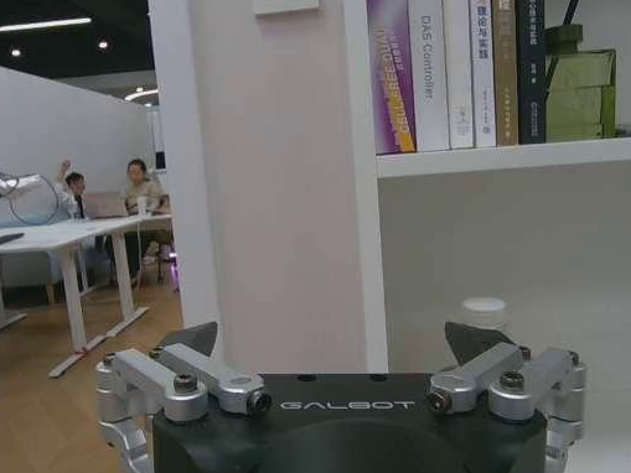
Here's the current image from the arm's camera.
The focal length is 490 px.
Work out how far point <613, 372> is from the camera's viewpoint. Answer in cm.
67.8
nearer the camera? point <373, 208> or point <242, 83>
point <373, 208>
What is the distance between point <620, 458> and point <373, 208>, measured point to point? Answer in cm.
41.4
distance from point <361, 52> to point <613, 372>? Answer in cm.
57.7
